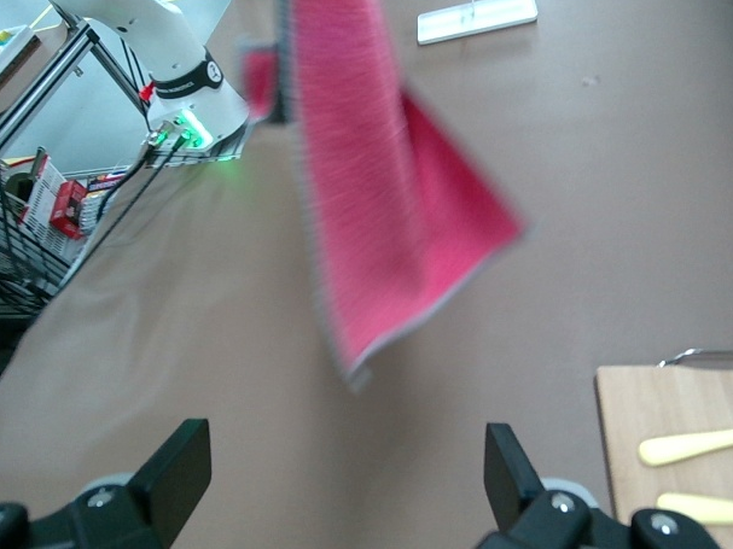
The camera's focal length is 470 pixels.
Move the jaws to point at the cloth at (380, 211): how far each way (centimetres)? Answer in a sentence.
Before approaching the cloth at (380, 211), the arm must first move 1.0 centimetres to the right and 7.6 centimetres up.

